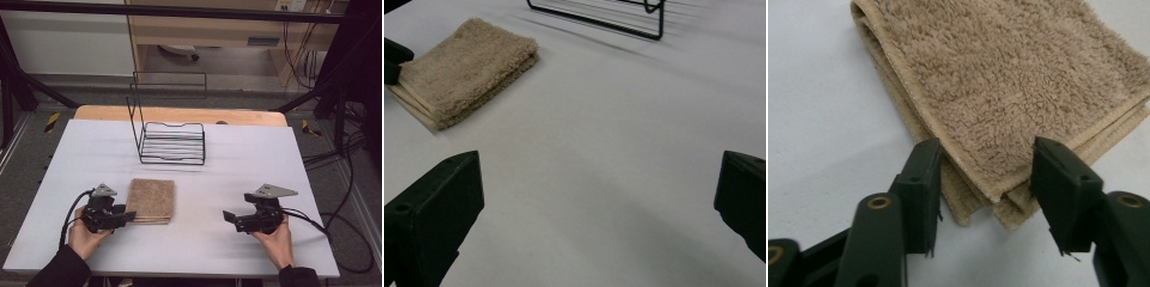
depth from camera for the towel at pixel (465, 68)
about 25.8 cm
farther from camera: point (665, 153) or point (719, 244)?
point (665, 153)
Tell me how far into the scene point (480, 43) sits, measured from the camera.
about 28.5 cm
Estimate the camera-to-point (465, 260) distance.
about 15.3 cm
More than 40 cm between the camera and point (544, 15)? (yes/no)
no
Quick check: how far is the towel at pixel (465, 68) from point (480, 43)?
about 4.5 cm
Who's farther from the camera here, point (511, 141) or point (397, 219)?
point (511, 141)
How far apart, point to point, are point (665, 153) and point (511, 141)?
about 11.5 cm
